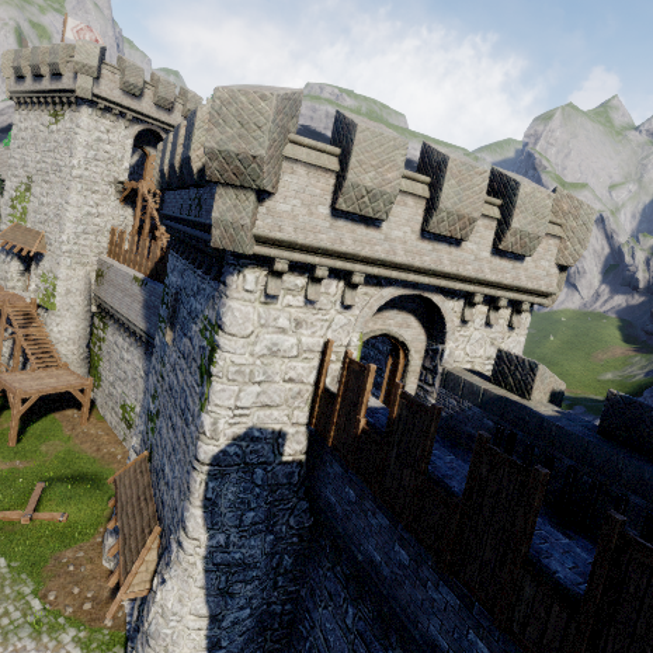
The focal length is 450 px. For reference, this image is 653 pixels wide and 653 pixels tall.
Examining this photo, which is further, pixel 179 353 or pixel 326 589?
pixel 179 353

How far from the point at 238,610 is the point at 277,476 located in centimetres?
324

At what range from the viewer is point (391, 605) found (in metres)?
8.73

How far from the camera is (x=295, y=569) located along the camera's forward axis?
41.1 feet

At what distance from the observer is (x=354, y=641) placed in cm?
1024

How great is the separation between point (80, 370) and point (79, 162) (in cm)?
1400

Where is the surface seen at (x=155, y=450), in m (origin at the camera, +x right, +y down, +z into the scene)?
(-5.79, 4.11, 15.68)

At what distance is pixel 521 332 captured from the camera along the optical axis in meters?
14.2

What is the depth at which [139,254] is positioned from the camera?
2729cm

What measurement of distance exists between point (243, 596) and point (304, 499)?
101 inches

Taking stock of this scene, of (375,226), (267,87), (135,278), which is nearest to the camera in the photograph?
(267,87)

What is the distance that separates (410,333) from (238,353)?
538cm

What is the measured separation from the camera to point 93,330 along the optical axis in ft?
108

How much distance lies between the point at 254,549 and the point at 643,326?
8354 centimetres

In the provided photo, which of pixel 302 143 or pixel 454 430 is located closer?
pixel 302 143

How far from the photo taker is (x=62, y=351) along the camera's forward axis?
30406 mm

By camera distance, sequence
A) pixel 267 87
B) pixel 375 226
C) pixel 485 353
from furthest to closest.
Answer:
1. pixel 485 353
2. pixel 375 226
3. pixel 267 87

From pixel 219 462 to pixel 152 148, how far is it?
30.2 meters

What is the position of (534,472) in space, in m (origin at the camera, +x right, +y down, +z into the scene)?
(2.62, 1.81, 5.81)

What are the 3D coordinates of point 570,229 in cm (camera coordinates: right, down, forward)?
(731, -294, 1317)

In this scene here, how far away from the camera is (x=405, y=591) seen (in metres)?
8.21

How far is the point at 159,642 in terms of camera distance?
36.6ft

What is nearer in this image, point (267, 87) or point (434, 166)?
point (267, 87)
